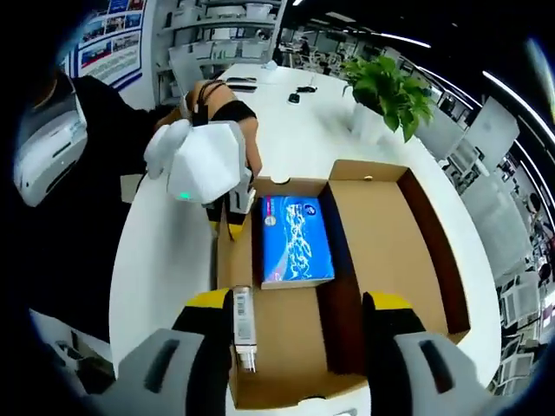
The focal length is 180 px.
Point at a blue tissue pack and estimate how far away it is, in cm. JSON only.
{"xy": [297, 255], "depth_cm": 23.8}
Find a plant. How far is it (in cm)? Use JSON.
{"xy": [390, 93], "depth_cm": 40.8}
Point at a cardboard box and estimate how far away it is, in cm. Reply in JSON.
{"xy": [390, 247], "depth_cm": 22.9}
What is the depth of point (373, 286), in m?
0.195
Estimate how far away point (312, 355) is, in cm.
20.7
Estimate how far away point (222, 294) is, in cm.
9.6
